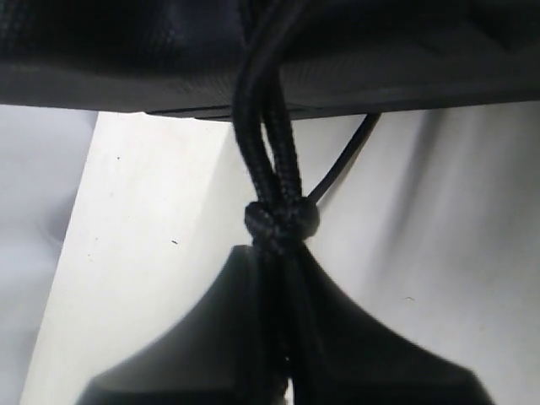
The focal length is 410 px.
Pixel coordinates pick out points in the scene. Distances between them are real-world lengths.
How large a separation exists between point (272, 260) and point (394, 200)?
0.509 ft

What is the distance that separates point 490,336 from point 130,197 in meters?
0.277

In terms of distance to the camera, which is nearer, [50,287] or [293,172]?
[293,172]

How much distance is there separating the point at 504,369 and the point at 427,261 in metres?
0.061

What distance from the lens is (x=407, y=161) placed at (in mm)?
239

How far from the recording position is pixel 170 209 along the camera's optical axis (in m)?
0.328

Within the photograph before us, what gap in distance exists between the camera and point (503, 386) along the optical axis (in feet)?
0.676

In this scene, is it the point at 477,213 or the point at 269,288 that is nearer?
the point at 269,288

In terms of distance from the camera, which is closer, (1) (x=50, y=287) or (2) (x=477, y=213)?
(2) (x=477, y=213)

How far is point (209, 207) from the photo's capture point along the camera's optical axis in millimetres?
309

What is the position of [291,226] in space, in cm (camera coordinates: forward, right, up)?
(11.6, 0.6, -1.2)

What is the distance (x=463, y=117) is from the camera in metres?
0.226

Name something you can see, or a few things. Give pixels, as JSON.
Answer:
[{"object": "black cord", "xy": [283, 221]}]

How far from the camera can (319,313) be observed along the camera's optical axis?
7.8 cm

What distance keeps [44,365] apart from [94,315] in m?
0.086

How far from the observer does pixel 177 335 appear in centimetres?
7.1

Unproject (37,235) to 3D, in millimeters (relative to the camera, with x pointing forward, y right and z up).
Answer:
(376, -207, -47)

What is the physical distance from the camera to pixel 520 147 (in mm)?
212
